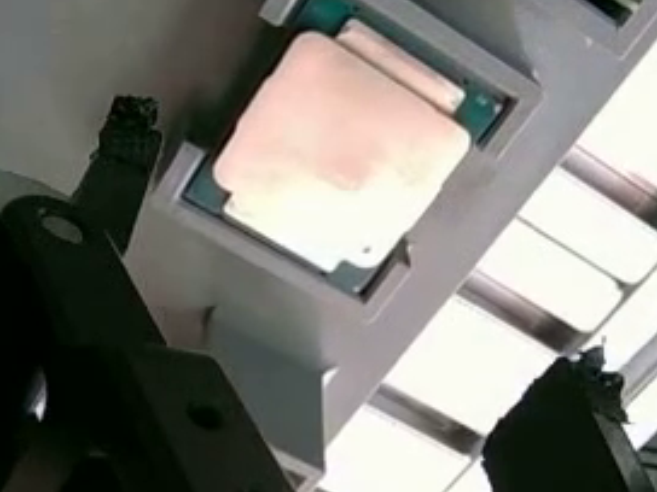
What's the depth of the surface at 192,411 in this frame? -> 8.5 centimeters
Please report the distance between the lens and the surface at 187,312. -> 23.4 centimeters
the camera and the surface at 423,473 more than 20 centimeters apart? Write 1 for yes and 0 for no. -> 1
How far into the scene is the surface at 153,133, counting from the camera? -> 13.7 centimeters
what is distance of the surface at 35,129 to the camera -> 21.2 centimeters
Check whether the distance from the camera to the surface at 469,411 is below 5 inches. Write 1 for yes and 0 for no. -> 0
